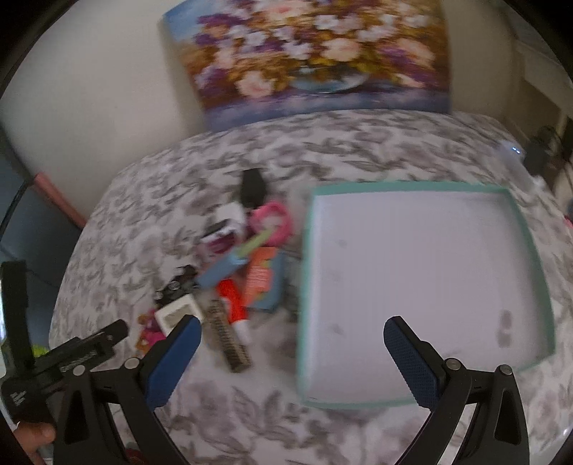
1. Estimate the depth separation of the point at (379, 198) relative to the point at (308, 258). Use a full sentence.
Along the optical axis, the point at (379, 198) is offset behind the point at (308, 258) by 1.5 inches.
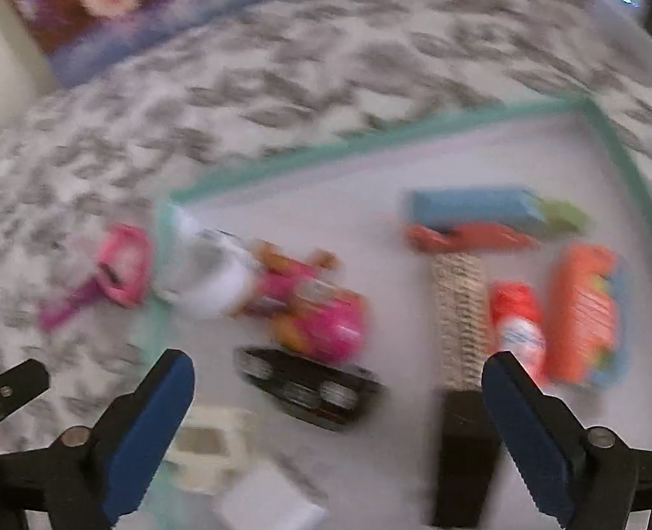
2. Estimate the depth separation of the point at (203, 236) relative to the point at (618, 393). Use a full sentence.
Along the optical axis, the point at (203, 236) is offset behind the point at (618, 393) by 2.6 inches.
